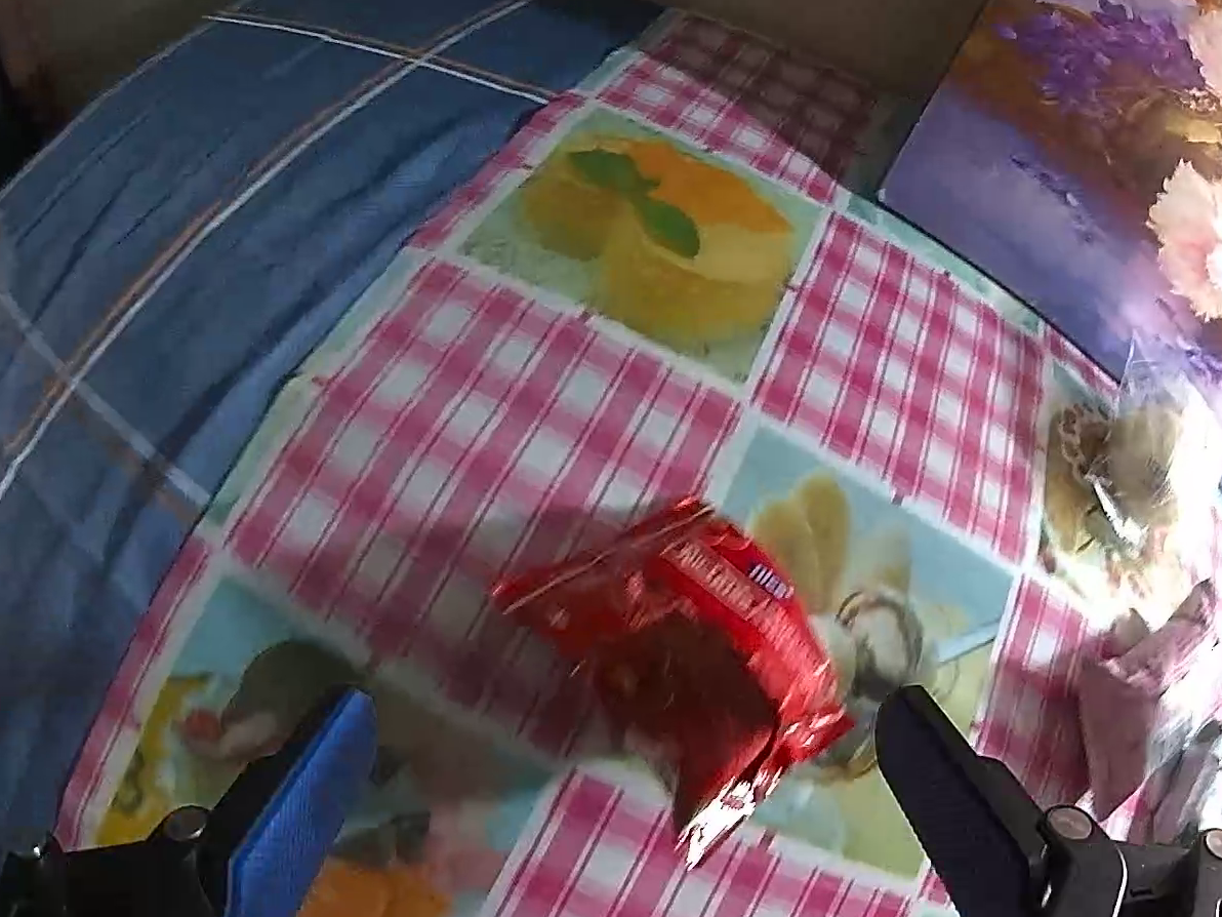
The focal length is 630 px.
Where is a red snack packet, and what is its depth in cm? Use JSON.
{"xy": [701, 650], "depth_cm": 13.6}
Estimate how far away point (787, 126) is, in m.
0.265
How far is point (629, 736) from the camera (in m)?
0.141
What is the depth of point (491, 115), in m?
0.237
